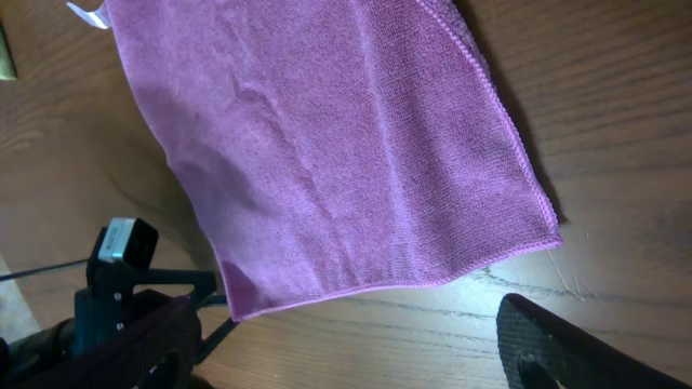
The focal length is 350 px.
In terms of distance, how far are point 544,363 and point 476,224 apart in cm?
13.6

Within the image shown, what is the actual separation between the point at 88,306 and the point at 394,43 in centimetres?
26.9

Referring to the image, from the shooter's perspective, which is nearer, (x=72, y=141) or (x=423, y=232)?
(x=423, y=232)

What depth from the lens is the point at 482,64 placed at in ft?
0.568

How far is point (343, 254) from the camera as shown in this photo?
0.266m

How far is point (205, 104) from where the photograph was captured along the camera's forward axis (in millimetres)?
290

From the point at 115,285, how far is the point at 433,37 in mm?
266

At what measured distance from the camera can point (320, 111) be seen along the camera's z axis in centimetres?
23.5

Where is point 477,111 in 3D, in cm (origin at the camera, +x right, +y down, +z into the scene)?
(7.1, -4.3, 18.5)

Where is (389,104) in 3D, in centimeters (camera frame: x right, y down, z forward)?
(2.8, -5.3, 20.8)

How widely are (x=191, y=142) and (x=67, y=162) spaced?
0.276m

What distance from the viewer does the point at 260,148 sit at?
0.274m

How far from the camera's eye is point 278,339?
13.70 inches

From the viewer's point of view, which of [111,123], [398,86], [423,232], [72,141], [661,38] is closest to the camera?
[661,38]

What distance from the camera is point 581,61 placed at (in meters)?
0.156

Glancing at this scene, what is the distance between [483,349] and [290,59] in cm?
23.1

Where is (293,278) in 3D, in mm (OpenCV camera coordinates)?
(-43, 74, 304)

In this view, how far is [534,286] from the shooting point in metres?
0.200

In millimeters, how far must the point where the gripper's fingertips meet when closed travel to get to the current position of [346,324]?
210

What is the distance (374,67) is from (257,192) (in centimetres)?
14.4

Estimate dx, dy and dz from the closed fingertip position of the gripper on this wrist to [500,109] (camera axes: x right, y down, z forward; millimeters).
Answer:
(79, -77, 81)

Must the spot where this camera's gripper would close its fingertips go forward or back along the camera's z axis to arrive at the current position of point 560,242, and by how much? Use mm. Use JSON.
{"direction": "forward", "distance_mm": 85}

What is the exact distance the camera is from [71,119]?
1.374 ft

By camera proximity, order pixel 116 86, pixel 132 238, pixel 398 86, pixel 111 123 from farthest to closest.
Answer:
pixel 111 123 → pixel 116 86 → pixel 132 238 → pixel 398 86

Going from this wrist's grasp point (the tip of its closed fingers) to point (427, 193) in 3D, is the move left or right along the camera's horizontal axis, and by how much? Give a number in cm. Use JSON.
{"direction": "right", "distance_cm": 5.2}

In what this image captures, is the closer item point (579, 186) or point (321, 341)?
point (579, 186)

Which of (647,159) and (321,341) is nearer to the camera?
(647,159)
